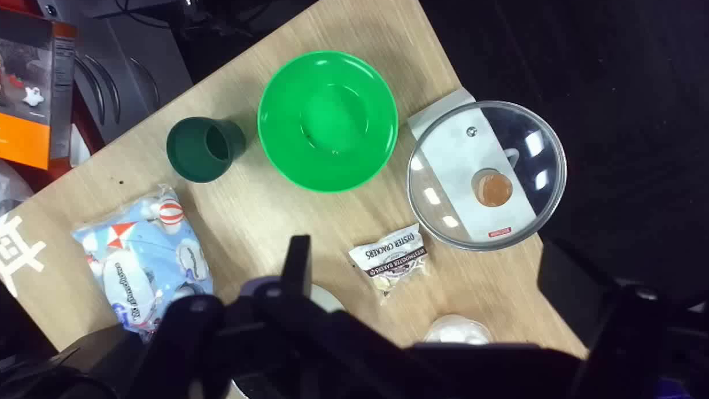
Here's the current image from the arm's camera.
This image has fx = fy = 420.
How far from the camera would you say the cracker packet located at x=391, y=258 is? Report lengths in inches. 22.1 in
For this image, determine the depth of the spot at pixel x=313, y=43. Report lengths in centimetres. 51.3 cm
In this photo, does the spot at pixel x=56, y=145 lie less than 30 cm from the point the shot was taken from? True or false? False
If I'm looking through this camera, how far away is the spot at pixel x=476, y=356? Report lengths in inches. 3.7 in
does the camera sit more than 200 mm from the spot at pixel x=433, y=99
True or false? True
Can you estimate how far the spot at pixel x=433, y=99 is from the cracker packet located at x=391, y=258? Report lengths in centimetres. 21.2 cm
